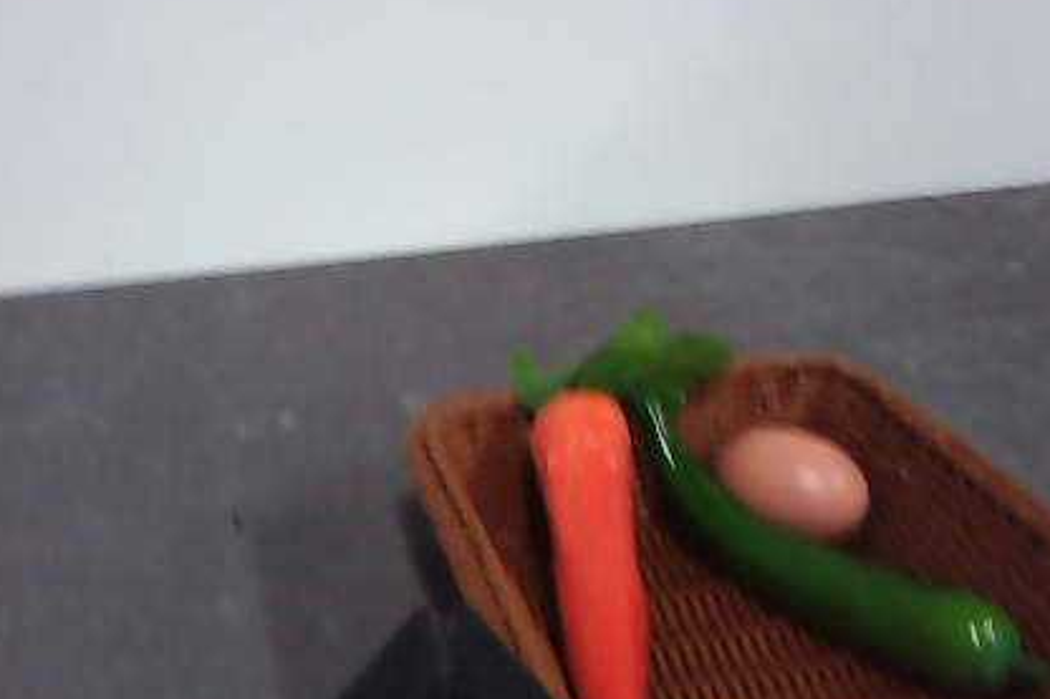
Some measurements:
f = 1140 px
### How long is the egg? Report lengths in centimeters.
Around 5.5 cm, longest side.

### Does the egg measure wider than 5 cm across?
No.

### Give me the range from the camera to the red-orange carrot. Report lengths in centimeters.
Maybe 41.4 cm.

